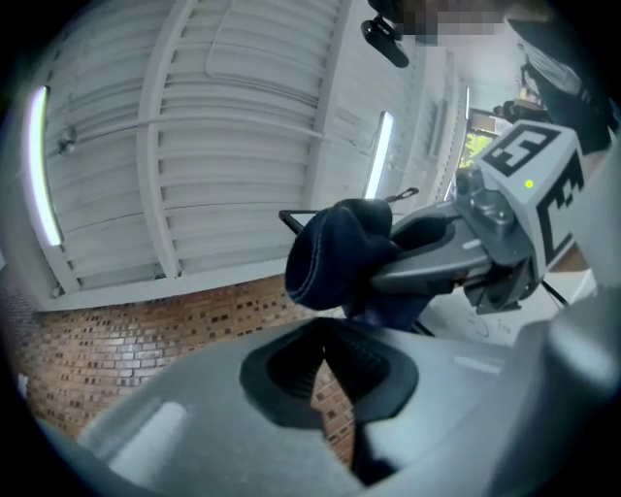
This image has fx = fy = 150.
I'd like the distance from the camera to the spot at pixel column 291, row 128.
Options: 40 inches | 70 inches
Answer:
40 inches
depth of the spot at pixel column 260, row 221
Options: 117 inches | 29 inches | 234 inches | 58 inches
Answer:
58 inches
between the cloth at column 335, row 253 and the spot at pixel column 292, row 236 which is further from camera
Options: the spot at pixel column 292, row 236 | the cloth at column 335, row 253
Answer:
the spot at pixel column 292, row 236
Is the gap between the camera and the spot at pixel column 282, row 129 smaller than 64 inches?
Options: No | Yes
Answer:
Yes
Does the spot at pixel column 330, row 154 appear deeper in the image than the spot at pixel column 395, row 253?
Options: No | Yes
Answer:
Yes
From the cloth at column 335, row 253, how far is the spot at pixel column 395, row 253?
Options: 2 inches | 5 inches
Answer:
2 inches
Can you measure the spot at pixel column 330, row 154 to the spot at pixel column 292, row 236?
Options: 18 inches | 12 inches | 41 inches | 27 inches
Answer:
41 inches
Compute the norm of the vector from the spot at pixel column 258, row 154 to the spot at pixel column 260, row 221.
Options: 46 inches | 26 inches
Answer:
26 inches
